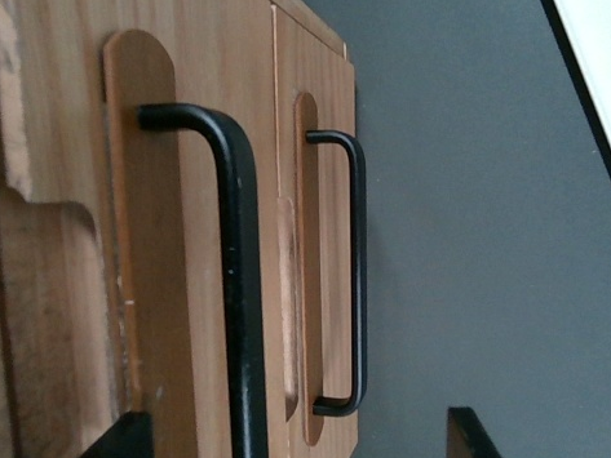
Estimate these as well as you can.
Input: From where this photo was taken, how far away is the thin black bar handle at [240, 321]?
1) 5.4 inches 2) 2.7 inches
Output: 1)
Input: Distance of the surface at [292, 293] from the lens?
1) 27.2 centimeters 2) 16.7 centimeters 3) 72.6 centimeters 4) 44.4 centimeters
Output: 1)
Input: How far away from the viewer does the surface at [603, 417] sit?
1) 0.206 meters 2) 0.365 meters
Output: 2)
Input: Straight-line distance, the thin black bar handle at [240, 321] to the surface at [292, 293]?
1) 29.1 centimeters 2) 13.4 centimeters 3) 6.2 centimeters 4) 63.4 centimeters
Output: 2)
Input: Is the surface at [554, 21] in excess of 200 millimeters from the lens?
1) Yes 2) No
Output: 1)
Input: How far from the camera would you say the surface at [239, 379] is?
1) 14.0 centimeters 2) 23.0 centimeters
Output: 1)
